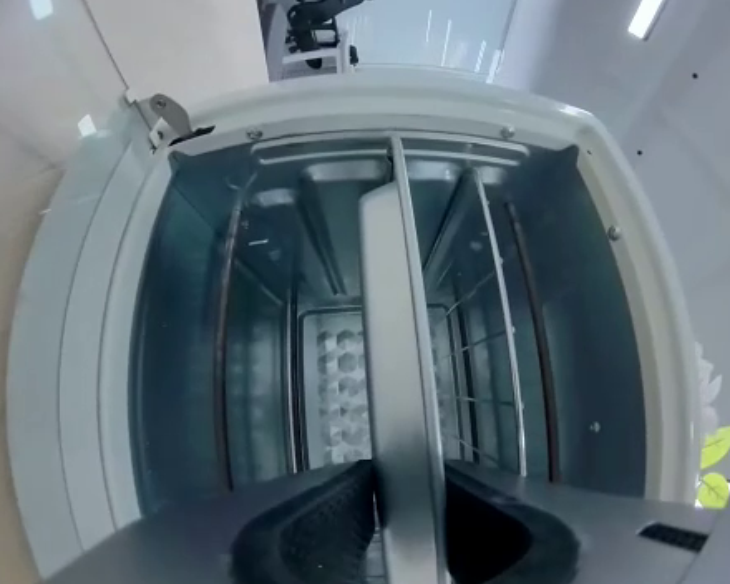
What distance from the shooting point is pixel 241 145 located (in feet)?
0.38

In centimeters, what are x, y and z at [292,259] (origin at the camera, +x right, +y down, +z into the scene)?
(-6.1, -2.8, 21.5)

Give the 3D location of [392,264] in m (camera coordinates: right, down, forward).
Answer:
(0.011, -0.011, 0.101)

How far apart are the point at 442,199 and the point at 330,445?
280 mm

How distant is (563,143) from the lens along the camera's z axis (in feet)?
0.34

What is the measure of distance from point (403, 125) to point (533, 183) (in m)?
0.07

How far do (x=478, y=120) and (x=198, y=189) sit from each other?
15.1 centimetres

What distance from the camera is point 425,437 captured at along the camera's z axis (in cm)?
7.6

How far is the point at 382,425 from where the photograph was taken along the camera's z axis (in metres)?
0.09

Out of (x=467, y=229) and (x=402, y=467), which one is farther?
(x=467, y=229)

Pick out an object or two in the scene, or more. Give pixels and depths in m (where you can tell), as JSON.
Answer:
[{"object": "baking tray", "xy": [400, 417], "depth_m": 0.083}, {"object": "wire rack", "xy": [495, 364]}]

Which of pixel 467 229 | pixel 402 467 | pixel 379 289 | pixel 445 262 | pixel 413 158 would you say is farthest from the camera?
pixel 445 262

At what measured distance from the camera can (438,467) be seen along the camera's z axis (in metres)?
0.07

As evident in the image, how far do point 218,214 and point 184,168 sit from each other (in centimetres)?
3.9

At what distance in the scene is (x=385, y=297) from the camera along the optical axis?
99mm

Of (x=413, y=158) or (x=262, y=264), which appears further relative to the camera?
(x=262, y=264)

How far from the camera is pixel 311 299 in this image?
28.9 centimetres

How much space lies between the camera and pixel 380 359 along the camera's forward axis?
93 mm
